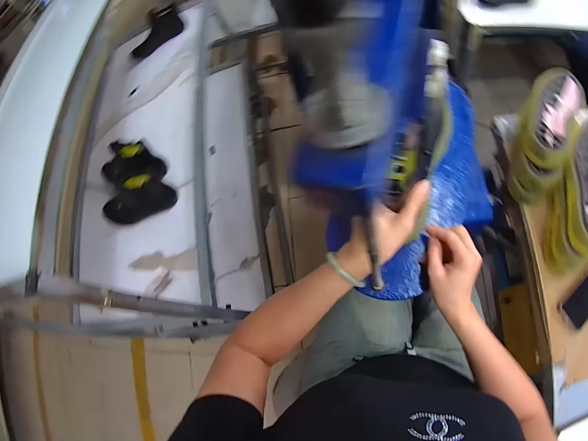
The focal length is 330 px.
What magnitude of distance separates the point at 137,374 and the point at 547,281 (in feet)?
5.77

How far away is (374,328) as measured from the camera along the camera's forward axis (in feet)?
1.78

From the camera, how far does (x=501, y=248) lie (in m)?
1.05

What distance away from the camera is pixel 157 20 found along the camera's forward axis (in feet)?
3.11

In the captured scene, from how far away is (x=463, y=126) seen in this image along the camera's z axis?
491 millimetres

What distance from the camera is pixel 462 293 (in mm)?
369

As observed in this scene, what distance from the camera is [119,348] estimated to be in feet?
4.62

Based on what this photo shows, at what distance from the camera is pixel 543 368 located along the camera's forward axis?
462mm

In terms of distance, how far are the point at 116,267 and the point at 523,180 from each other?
3.076ft

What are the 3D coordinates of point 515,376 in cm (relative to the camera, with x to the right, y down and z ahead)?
(28.3, 20.8, 31.8)

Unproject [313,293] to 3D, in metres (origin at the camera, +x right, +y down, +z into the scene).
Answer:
(0.024, 0.090, 0.395)

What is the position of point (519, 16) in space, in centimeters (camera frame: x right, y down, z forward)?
(68.0, -63.1, 67.4)

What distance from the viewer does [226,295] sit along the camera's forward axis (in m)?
1.07

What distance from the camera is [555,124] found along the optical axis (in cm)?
44.6
